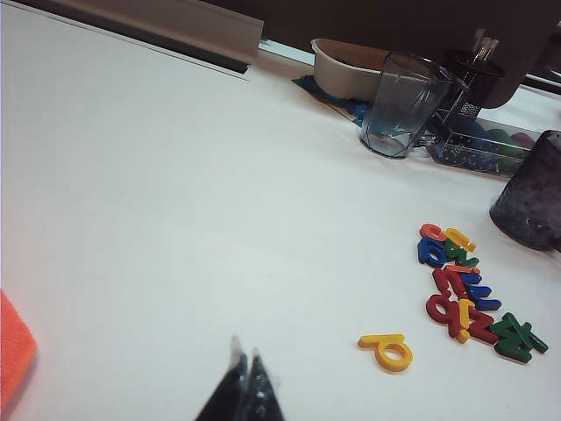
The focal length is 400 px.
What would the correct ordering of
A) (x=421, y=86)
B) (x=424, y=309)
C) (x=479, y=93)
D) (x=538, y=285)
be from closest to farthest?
(x=424, y=309)
(x=538, y=285)
(x=421, y=86)
(x=479, y=93)

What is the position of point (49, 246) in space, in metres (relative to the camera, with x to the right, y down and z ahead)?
(-0.150, 0.023, 0.255)

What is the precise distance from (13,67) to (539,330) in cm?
55.3

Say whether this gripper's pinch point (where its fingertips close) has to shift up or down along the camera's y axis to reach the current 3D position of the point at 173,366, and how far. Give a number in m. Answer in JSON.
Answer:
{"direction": "down", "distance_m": 0.047}

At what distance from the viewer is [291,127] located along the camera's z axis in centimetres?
48.3

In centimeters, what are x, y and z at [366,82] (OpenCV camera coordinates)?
(10.9, -17.1, 53.8)

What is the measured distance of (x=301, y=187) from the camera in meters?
0.385

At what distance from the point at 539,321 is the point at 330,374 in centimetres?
19.9

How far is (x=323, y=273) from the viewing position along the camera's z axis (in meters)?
0.300

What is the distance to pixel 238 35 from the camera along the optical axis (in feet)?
2.068

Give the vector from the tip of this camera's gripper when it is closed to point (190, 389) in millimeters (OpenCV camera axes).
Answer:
(-40, 57, 113)

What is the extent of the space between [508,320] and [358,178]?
194 millimetres

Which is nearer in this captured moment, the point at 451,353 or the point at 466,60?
the point at 451,353

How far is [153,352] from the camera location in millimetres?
218

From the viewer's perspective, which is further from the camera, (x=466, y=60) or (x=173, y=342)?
(x=466, y=60)

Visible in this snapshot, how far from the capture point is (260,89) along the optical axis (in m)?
0.550

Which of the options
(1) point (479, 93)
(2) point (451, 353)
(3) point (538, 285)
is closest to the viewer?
(2) point (451, 353)

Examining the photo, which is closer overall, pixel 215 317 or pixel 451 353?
pixel 215 317

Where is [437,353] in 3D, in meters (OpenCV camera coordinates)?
(0.102, 0.097, 0.270)

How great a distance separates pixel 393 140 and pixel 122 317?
36.2cm

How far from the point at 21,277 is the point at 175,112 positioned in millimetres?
251

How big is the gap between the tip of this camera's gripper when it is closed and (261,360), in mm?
145

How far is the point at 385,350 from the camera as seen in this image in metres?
0.259

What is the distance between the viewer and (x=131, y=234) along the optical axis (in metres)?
0.281

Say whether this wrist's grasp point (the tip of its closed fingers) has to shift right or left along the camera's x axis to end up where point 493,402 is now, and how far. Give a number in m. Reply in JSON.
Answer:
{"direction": "right", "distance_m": 0.140}

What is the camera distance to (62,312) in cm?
22.2

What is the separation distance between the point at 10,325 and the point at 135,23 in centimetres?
56.3
